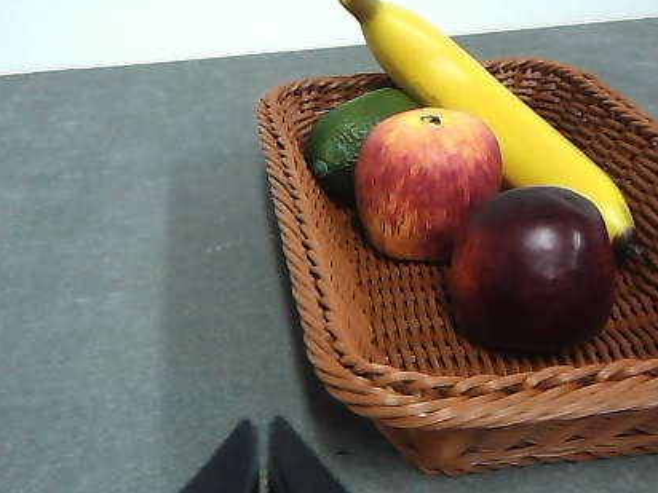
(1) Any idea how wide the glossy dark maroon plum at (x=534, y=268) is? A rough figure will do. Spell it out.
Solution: Six centimetres
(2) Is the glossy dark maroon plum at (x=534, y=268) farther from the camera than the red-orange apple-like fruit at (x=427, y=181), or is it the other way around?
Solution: The red-orange apple-like fruit
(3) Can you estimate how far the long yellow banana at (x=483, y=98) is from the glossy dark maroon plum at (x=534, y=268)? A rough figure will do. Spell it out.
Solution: Fifteen centimetres
